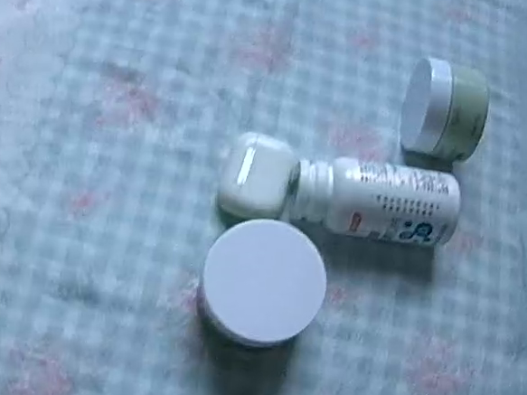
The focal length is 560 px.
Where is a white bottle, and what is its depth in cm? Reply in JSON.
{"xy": [393, 202], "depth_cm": 32.9}
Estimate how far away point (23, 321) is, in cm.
33.2
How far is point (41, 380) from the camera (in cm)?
32.3
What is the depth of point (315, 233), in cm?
36.4
